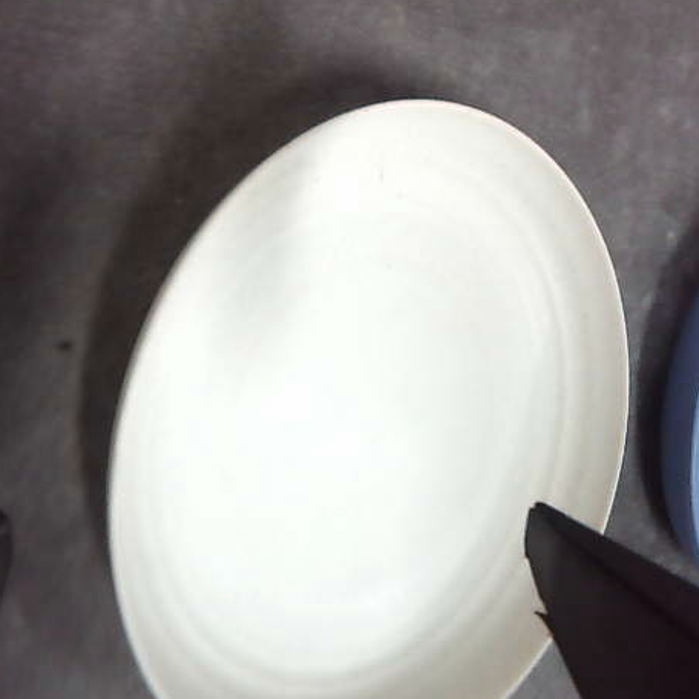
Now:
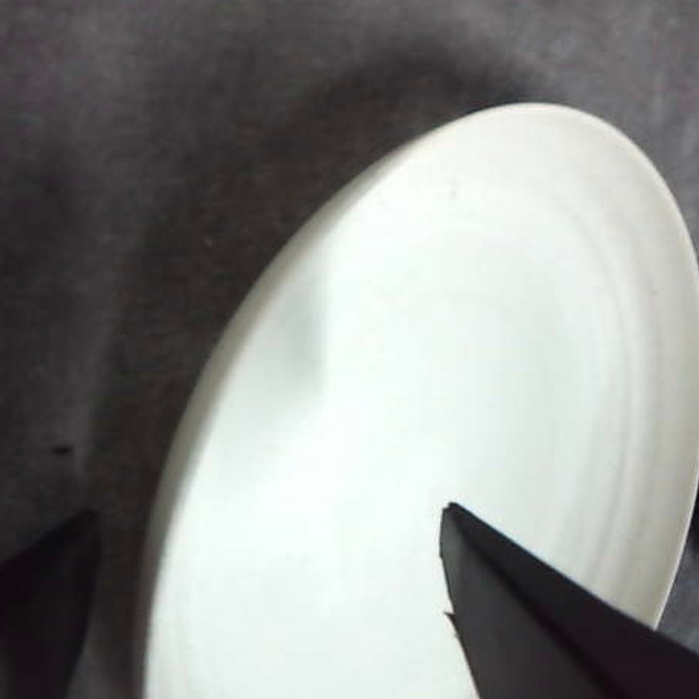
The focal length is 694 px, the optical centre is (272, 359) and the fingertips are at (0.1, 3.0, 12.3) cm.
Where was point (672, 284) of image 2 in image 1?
[587, 262]
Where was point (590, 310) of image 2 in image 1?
[519, 283]
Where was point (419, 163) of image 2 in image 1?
[341, 146]
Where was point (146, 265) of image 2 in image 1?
[130, 215]
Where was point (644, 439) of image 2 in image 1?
[578, 400]
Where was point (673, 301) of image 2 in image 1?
[590, 276]
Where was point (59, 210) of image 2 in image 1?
[67, 170]
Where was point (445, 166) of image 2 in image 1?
[369, 151]
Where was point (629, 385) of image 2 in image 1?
[561, 351]
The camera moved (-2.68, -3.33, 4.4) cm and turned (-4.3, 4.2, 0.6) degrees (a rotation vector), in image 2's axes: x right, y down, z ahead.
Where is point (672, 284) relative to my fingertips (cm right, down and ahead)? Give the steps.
In image 1: (587, 262)
Lens distortion: small
Corrected for the turn = (587, 262) rotated by (4.3, -4.2, -0.6) degrees = (530, 209)
Disparity in x = 530 − 672 = -142 px
Pixels from centre = 530 − 272 = 258 px
Depth = (focal length × move right − pixels from centre × move ahead) / disparity = (694 × (-2.68) − 258 × 4.4) / (-142) = (-1859.92 − 1135.2) / (-142) = -2995.12 / (-142) = 21.1 cm
Right of the camera = (x − centre x) × depth / focal length = (672 − 272) × 21.1 / 694 = 12.2 cm
Down from the camera = (y − centre y) × depth / focal length = (284 − 359) × 21.1 / 694 = -2.3 cm
From the fingertips = (right, down, depth) − fingertips = (12.2, -2.3, 21.1) − (0.1, 3.0, 12.3) = (12.1, -5.3, 8.8) cm
Would the fingertips close on that exact spot? no
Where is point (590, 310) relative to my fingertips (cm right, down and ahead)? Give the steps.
In image 1: (519, 283)
Lens distortion: small
Corrected for the turn = (519, 283) rotated by (4.3, -4.2, -0.6) degrees = (464, 230)
Disparity in x = 464 − 590 = -126 px
Pixels from centre = 464 − 272 = 192 px
Depth = (focal length × move right − pixels from centre × move ahead) / disparity = (694 × (-2.68) − 192 × 4.4) / (-126) = (-1859.92 − 844.8) / (-126) = -2704.72 / (-126) = 21.5 cm
Right of the camera = (x − centre x) × depth / focal length = (590 − 272) × 21.5 / 694 = 9.9 cm
Down from the camera = (y − centre y) × depth / focal length = (310 − 359) × 21.5 / 694 = -1.5 cm
From the fingertips = (right, down, depth) − fingertips = (9.9, -1.5, 21.5) − (0.1, 3.0, 12.3) = (9.8, -4.5, 9.2) cm
Would the fingertips close on that exact spot? no
